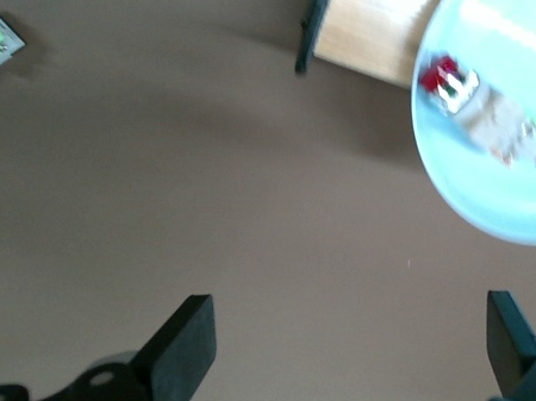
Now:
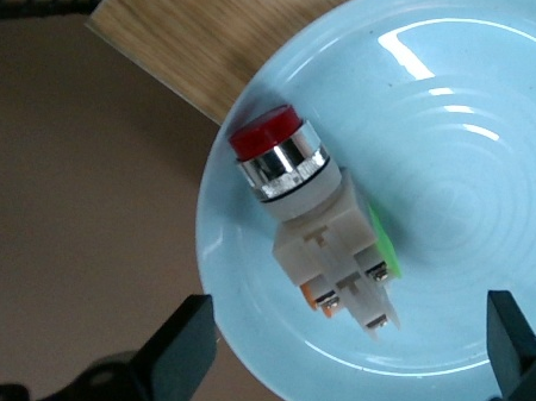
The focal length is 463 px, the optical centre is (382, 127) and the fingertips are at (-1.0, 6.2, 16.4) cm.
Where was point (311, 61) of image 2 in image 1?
[446, 27]
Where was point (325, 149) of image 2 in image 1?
[475, 71]
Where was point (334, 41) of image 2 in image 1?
[456, 10]
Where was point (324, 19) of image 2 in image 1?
[444, 0]
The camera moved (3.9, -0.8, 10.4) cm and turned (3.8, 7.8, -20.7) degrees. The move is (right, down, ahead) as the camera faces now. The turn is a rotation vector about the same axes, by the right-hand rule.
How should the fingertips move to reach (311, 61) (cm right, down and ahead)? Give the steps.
Match in image 1: (446, 27)
Lens distortion: small
Corrected for the turn = (446, 27) rotated by (-3.8, -7.8, 20.7) degrees = (408, 76)
Shift in x = 408 - 311 = 97 px
Pixels from centre = 408 - 382 = 26 px
Depth = (focal length * move right - pixels from centre * move ahead) / shift = (463 * 3.9 - 26 * 10.4) / 97 = (1805.7 - 270.4) / 97 = 1535.3 / 97 = 15.8 cm
Right of the camera = (x - centre x) * depth / focal length = (311 - 382) * 15.8 / 463 = -2.4 cm
Down from the camera = (y - centre y) * depth / focal length = (61 - 127) * 15.8 / 463 = -2.3 cm
Offset = (right, down, depth) - fingertips = (-2.4, -2.3, 15.8) - (-1.0, 6.2, 16.4) = (-1.4, -8.5, -0.6) cm
Between the fingers? no
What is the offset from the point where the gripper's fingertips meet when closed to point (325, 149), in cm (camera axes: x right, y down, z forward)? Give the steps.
Match in image 1: (475, 71)
Lens distortion: small
Corrected for the turn = (475, 71) rotated by (-3.8, -7.8, 20.7) degrees = (420, 127)
Shift in x = 420 - 325 = 95 px
Pixels from centre = 420 - 382 = 38 px
Depth = (focal length * move right - pixels from centre * move ahead) / shift = (463 * 3.9 - 38 * 10.4) / 95 = (1805.7 - 395.2) / 95 = 1410.5 / 95 = 14.8 cm
Right of the camera = (x - centre x) * depth / focal length = (325 - 382) * 14.8 / 463 = -1.8 cm
Down from the camera = (y - centre y) * depth / focal length = (149 - 127) * 14.8 / 463 = 0.7 cm
Offset = (right, down, depth) - fingertips = (-1.8, 0.7, 14.8) - (-1.0, 6.2, 16.4) = (-0.8, -5.5, -1.6) cm
Between the fingers? no
